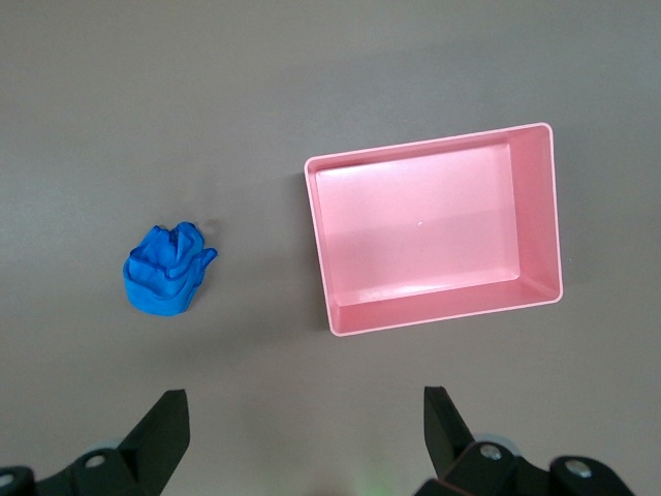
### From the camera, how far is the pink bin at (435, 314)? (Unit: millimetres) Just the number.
559

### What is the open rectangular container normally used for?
It is normally used for holding or storing things.

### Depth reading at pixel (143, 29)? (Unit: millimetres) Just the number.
573

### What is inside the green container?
The container is pink, not green, and it is empty.

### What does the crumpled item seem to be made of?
It seems to be made of soft, stretchy material such as fabric or thin rubber.

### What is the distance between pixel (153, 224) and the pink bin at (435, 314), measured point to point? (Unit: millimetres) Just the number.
445

